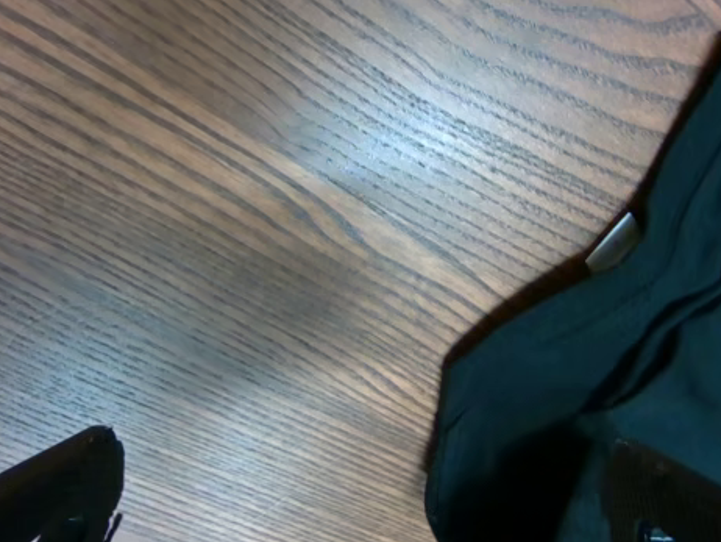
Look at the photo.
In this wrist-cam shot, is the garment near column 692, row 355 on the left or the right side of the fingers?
right
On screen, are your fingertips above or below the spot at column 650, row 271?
below
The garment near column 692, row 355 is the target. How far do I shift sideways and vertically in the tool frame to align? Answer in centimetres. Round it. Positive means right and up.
(15, -6)
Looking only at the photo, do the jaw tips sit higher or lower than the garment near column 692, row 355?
lower
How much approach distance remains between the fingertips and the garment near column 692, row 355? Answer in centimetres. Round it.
12
